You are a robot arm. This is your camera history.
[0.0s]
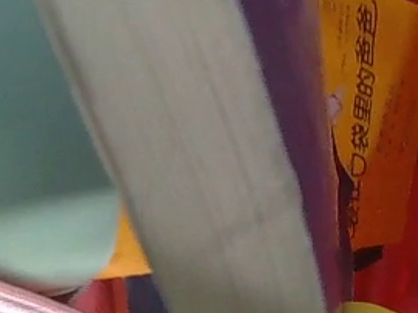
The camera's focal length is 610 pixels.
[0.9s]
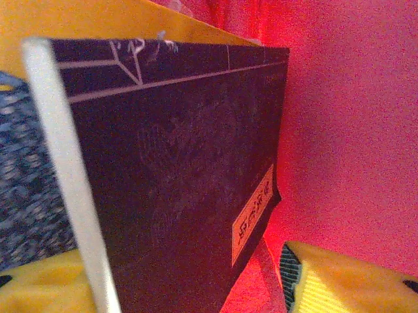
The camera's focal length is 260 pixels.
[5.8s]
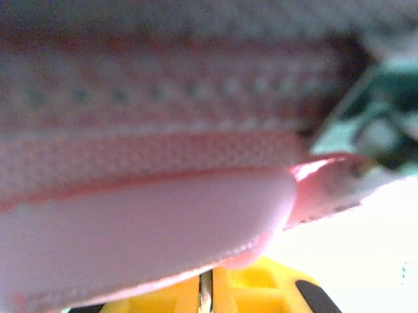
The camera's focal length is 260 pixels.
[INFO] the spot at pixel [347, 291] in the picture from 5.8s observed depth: 112 mm
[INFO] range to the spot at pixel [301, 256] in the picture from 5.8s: 109 mm
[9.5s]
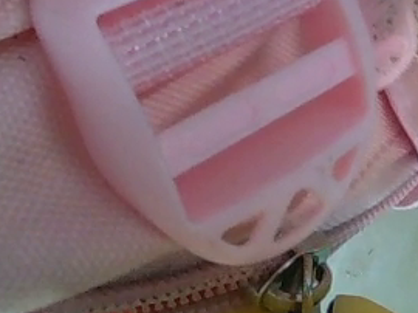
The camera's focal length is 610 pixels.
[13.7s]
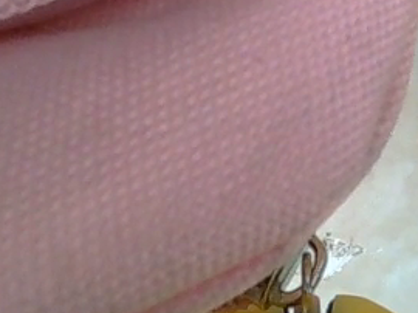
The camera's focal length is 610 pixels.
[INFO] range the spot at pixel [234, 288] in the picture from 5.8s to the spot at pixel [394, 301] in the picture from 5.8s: 102 mm
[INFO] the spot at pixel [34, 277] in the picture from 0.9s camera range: 64 mm
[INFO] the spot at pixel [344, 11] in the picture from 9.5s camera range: 72 mm
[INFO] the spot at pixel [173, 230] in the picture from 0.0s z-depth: 54 mm
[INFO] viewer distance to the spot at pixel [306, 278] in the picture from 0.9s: 72 mm
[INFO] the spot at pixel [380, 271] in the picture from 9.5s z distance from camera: 174 mm
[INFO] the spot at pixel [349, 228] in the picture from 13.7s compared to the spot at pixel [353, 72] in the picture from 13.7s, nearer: The spot at pixel [353, 72] in the picture from 13.7s
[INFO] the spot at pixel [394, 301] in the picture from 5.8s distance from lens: 115 mm
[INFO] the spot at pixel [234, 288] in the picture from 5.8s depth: 60 mm
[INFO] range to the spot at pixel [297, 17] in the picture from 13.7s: 56 mm
